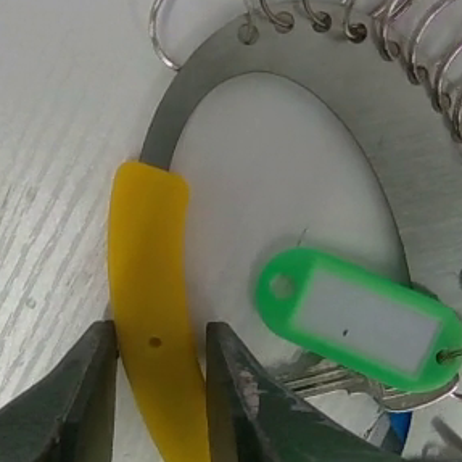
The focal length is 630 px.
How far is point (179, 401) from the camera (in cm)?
14.3
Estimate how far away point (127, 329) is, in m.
0.140
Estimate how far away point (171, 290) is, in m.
0.139
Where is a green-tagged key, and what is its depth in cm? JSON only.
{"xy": [322, 303], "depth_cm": 14.0}
